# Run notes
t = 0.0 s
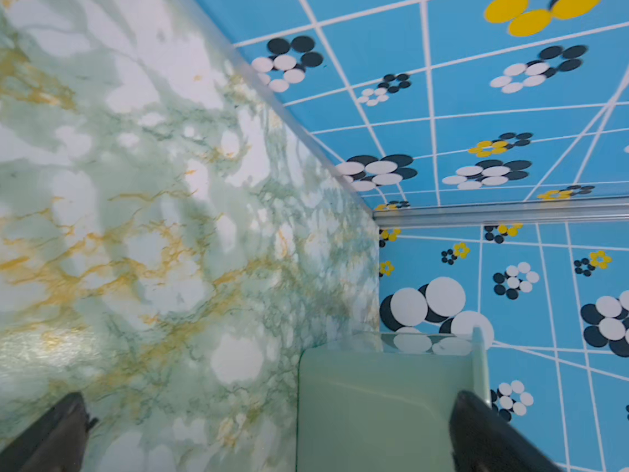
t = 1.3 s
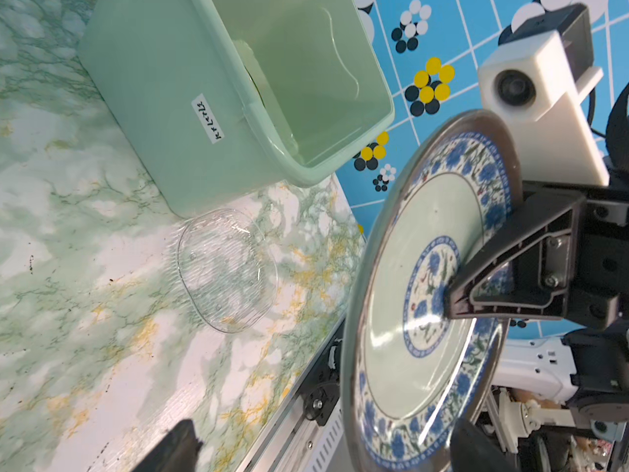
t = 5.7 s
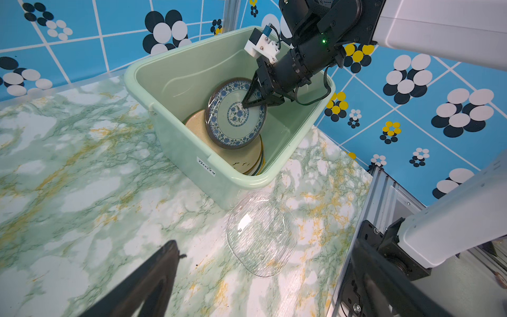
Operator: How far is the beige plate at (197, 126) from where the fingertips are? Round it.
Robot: roughly 35 centimeters
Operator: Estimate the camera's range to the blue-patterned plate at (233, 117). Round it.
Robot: That's 38 centimeters.
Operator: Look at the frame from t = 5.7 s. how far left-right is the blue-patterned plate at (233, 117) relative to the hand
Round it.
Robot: 6 centimeters to the left, roughly.
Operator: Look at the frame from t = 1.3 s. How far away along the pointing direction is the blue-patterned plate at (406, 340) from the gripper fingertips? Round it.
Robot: 5 centimeters along the approach axis.
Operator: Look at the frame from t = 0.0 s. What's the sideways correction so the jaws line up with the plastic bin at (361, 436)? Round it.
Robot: Around 10 centimeters to the right.
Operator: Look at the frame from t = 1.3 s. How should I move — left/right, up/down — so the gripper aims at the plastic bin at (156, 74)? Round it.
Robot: I'd say 15 centimeters to the left and 8 centimeters up.
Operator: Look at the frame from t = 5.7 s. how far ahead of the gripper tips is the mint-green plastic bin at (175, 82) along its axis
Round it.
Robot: Around 28 centimeters to go.
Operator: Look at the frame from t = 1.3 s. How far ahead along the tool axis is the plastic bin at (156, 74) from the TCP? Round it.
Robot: About 27 centimeters, forward only.
